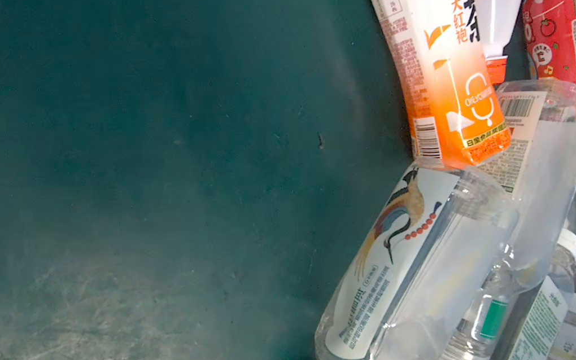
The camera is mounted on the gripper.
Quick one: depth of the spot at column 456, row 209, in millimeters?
225 millimeters

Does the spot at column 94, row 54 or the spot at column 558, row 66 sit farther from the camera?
The spot at column 558, row 66

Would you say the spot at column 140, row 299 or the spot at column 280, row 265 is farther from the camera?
The spot at column 280, row 265

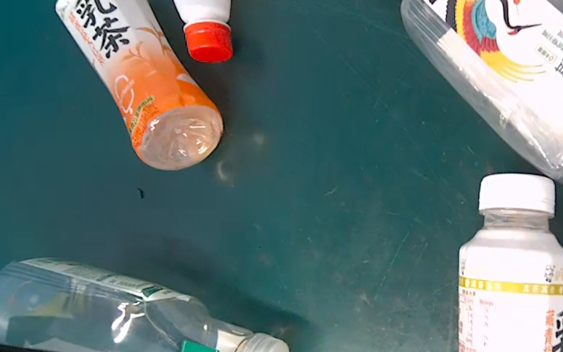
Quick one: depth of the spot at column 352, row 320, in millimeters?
321 millimeters

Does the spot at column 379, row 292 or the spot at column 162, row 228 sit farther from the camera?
The spot at column 162, row 228

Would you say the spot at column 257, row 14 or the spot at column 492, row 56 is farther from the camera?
The spot at column 257, row 14

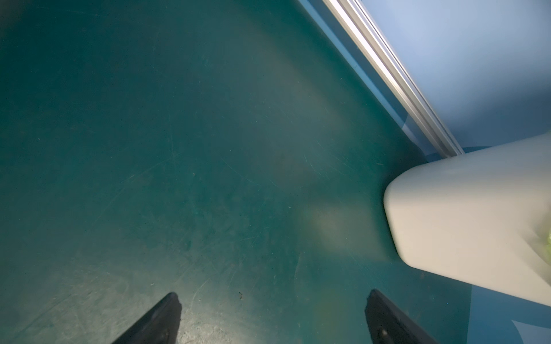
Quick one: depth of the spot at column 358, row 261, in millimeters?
389 millimeters

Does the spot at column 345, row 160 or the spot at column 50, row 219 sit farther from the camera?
The spot at column 345, row 160

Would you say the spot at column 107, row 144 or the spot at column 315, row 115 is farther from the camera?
The spot at column 315, row 115

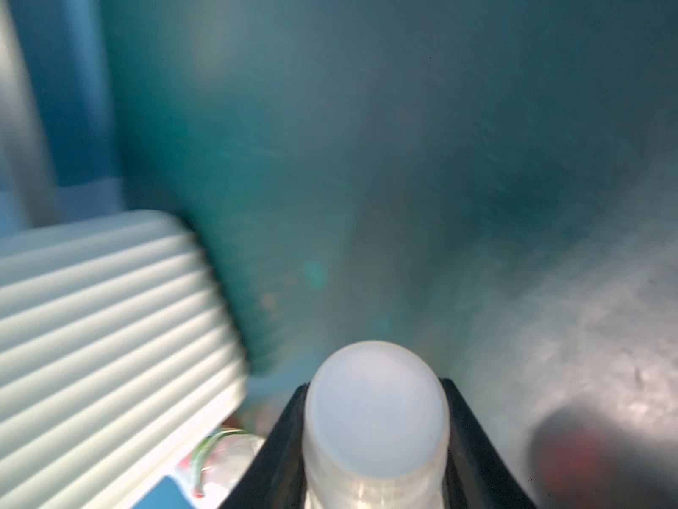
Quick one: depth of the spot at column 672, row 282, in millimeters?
74 millimeters

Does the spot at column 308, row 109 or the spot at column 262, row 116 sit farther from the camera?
The spot at column 262, row 116

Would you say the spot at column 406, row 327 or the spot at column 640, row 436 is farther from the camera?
The spot at column 406, row 327

